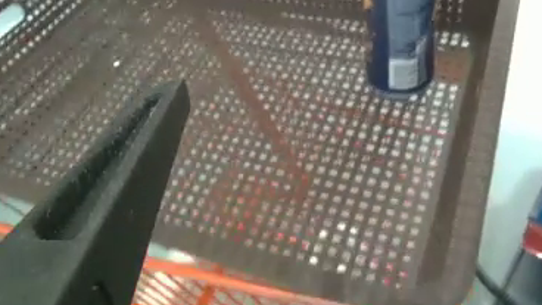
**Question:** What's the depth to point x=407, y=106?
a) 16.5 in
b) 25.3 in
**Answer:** a)

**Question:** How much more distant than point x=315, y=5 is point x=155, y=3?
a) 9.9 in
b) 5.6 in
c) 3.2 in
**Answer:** c)

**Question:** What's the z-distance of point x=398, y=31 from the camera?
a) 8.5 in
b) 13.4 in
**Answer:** b)

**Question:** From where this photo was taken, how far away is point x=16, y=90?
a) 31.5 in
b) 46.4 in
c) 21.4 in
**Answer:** c)

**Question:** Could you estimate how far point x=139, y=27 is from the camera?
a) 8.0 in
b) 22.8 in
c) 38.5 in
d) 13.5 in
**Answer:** b)

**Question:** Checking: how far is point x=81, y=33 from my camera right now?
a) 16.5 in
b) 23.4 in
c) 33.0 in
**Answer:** b)

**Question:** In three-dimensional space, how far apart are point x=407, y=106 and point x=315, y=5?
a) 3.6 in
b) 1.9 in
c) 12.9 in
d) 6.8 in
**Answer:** d)

